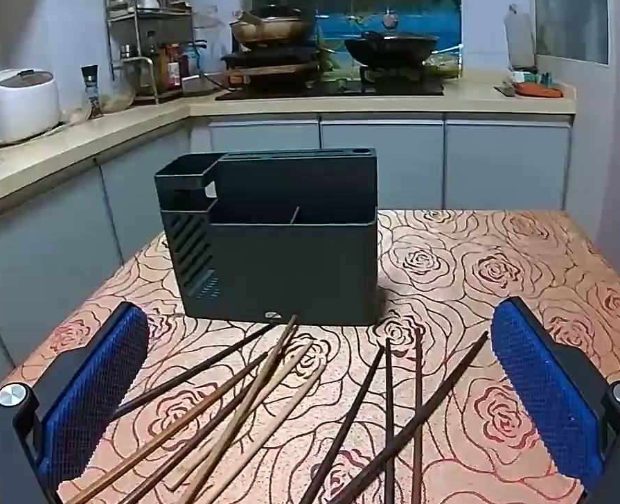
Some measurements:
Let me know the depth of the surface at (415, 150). 1167 millimetres
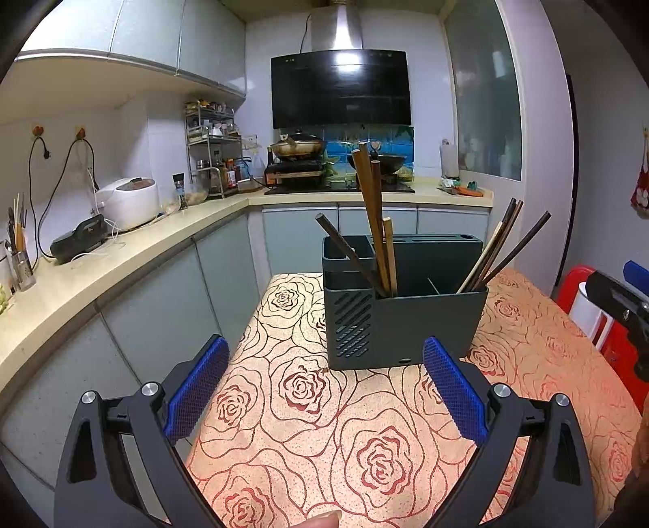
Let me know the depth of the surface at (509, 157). 764 millimetres
